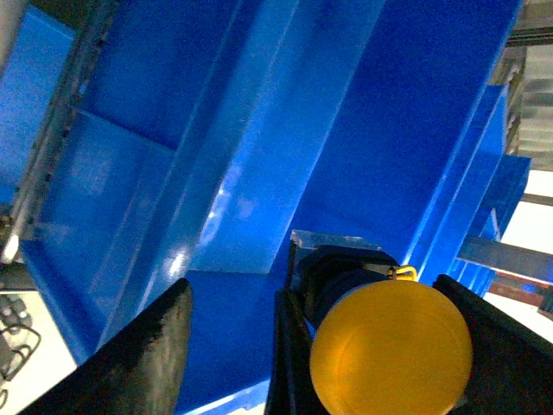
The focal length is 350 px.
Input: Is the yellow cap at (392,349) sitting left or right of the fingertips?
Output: right
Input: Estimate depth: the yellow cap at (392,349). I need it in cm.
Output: 7.4 cm
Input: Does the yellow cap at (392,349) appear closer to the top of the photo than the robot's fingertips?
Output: no
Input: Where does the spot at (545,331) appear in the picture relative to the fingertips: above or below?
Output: below
